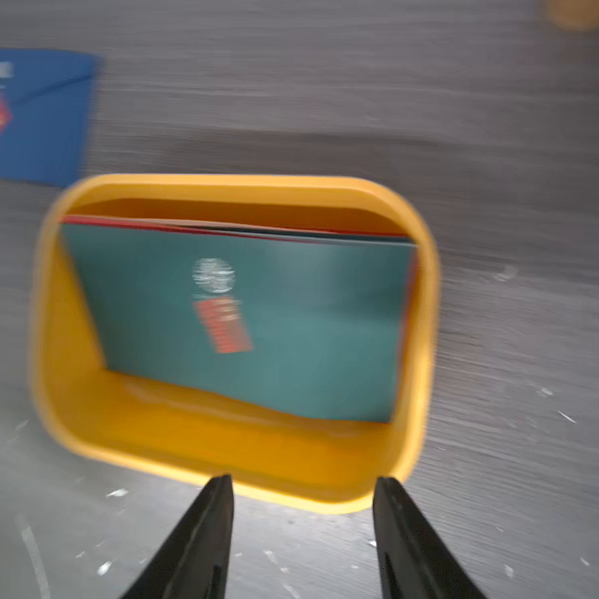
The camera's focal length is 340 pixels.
How far is the navy envelope @ (3,113) displaced vertically from the end effector's aim, in the end effector frame, in cm? Round it. Answer in JSON. Use signs: + is down.
Answer:
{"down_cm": -9}
Estimate the distance between the fingertips and the dark green envelope @ (261,321). (Unit: cm) Round it. Answer in JSON.
Answer:
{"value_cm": 11}
How far across, left or right, is the navy envelope @ (3,113) from the jaws, in cm? Round it. Answer in JSON. Count left as positive.
Answer:
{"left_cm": 30}
How far must the end effector move forward until its tips are level with the navy envelope @ (3,113), in cm? Round it. Answer in JSON.
Answer:
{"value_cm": 29}
